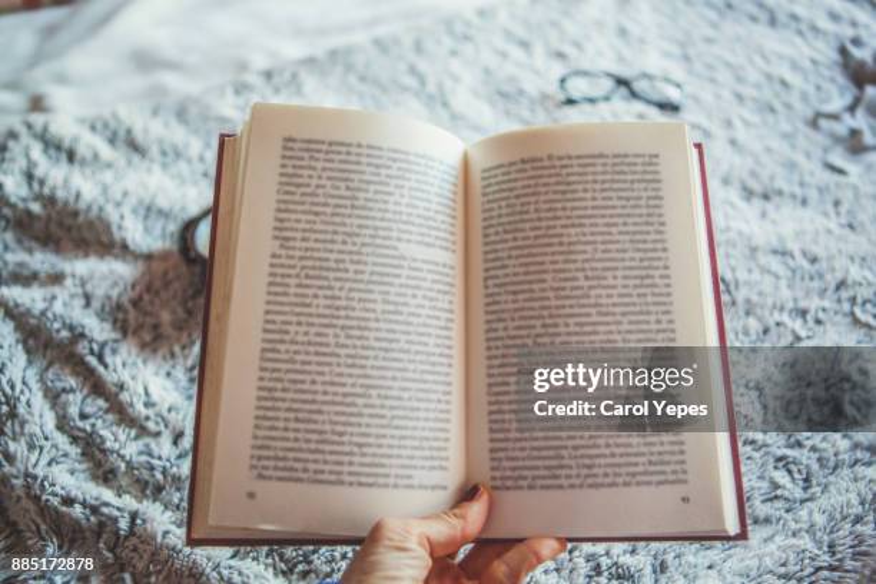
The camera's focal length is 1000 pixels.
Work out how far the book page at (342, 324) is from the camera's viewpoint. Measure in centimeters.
49.2
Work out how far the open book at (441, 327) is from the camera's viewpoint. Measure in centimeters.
50.5
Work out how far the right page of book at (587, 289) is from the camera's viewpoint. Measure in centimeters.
50.2
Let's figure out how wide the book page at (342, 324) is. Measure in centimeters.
11.5
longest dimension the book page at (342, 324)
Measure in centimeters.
20.8
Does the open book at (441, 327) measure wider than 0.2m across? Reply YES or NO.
YES.
